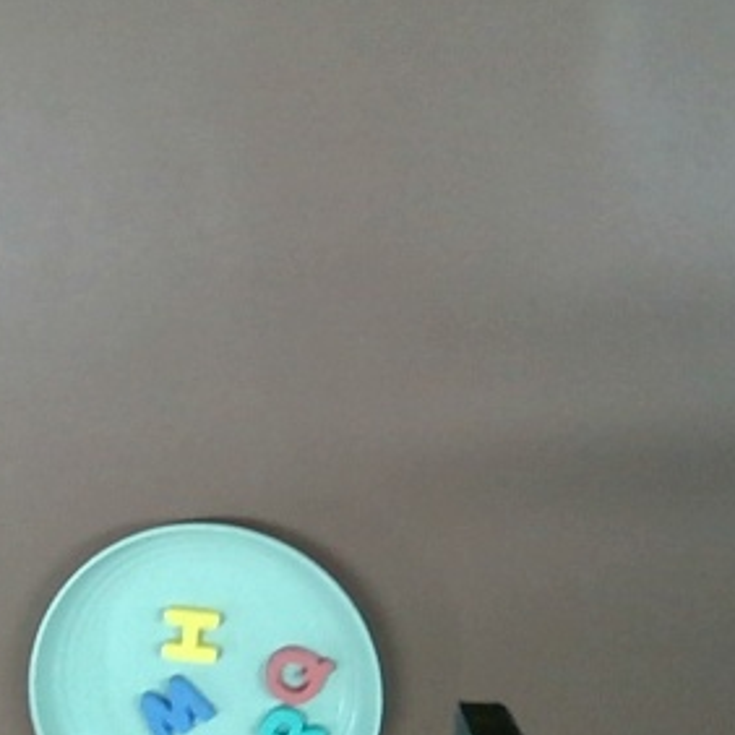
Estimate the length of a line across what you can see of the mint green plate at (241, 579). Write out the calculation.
Actual span ≈ 19.9 cm
Edge pixels: (29, 691), (381, 691)
Apparent span = 381 - 29 = 352 px
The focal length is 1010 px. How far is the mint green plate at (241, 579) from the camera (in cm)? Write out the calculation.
Distance from the camera = focal length × actual span / apparent span = 1010 × 19.9 / 352 = 57.1 cm
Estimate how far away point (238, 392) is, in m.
0.572
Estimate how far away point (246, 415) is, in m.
0.573
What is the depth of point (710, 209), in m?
0.543
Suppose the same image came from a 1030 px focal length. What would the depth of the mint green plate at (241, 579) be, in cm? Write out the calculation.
Distance from the camera = focal length × actual span / apparent span = 1030 × 19.9 / 352 = 58.2 cm
